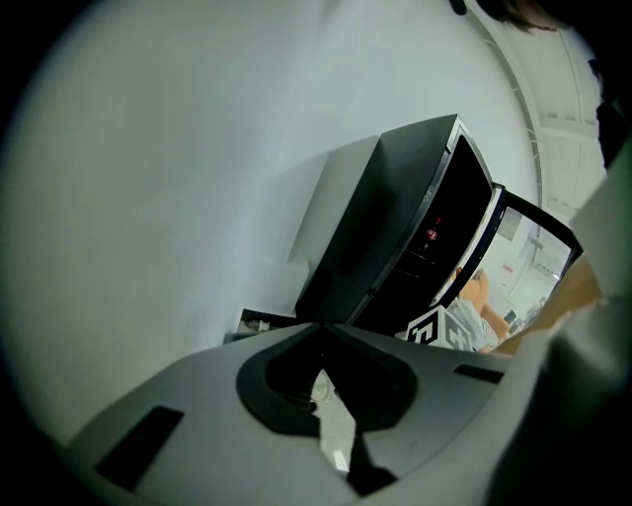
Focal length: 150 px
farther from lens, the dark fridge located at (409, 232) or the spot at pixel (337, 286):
the spot at pixel (337, 286)
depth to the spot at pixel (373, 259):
40.0 centimeters
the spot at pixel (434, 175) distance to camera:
26.9 centimeters
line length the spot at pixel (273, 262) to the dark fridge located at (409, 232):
49.5 centimeters
